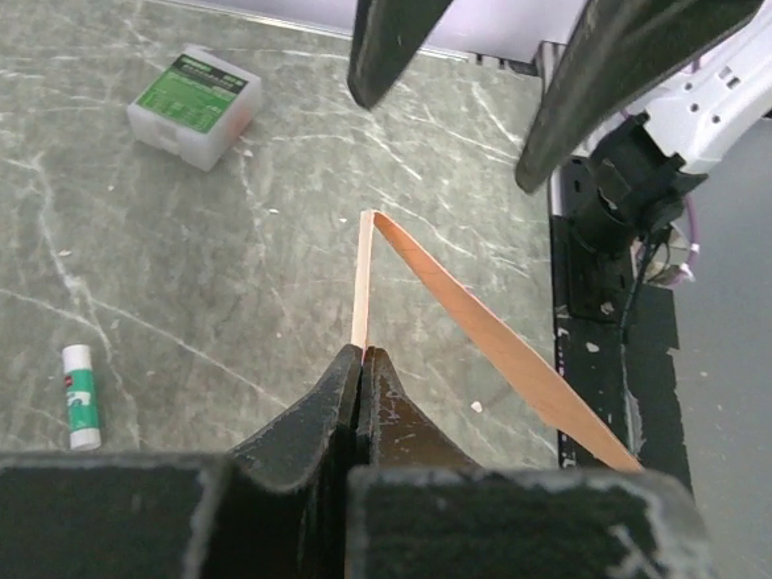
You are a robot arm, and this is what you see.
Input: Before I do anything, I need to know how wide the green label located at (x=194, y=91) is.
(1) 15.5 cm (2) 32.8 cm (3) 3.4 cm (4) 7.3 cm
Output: 4
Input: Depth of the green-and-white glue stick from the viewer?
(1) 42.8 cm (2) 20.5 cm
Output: 1
